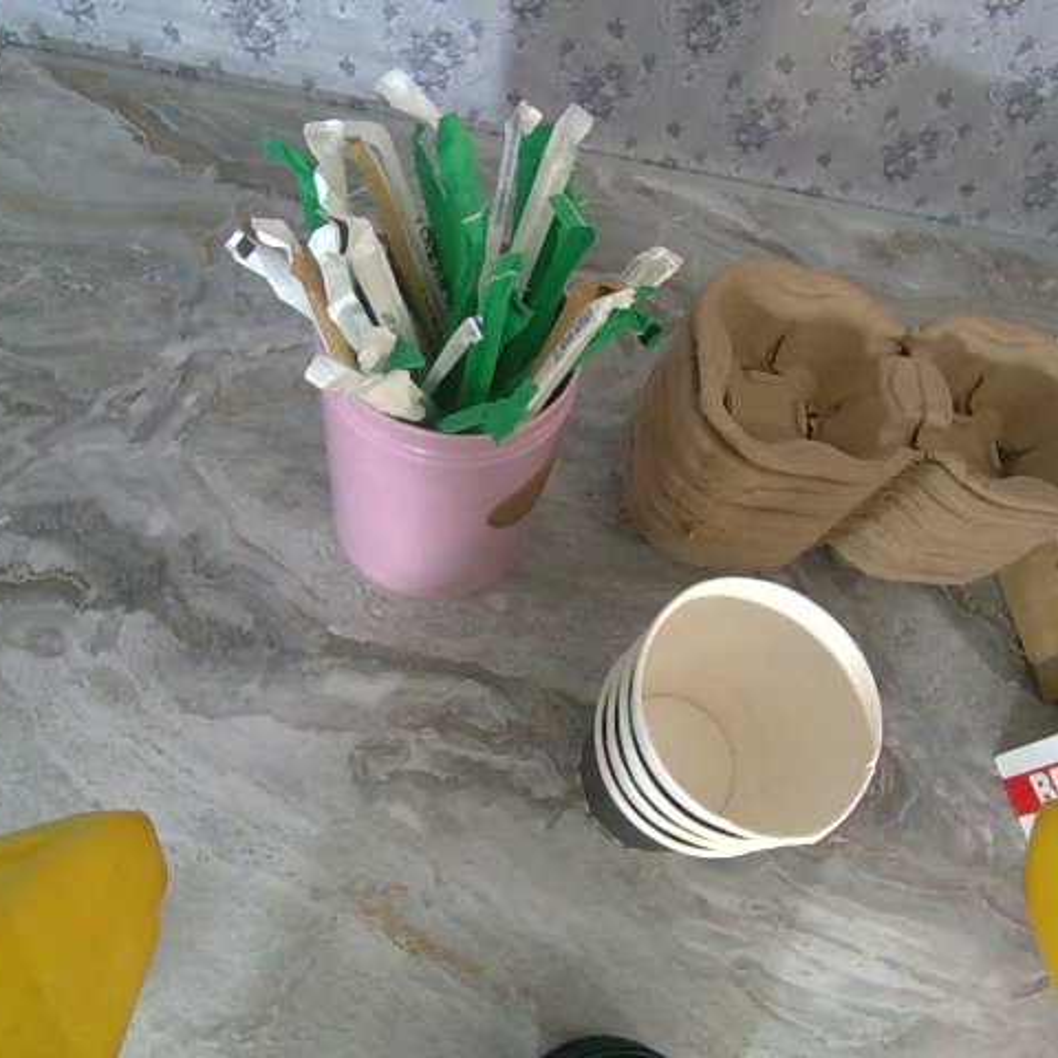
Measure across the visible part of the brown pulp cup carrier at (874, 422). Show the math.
Physical size ~ 13.5 cm
Edge pixels: (864, 570), (883, 308)
Size in the image = sqrt((883 - 864)**2 + (570 - 308)**2) = 263 px
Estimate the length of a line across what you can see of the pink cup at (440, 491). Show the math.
Physical size ~ 10.2 cm
Edge pixels: (330, 497), (544, 487)
Size in the image = sqrt((544 - 330)**2 + (497 - 487)**2) = 214 px
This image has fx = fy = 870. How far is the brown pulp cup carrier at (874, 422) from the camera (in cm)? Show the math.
Depth = focal length * physical size / size in the image = 870 * 13.5 / 263 = 44.7 cm
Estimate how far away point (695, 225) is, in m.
0.604
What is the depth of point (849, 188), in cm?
66.2
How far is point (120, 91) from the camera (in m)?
0.563
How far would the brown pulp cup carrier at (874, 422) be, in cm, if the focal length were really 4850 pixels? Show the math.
Depth = focal length * physical size / size in the image = 4850 * 13.5 / 263 = 249.0 cm
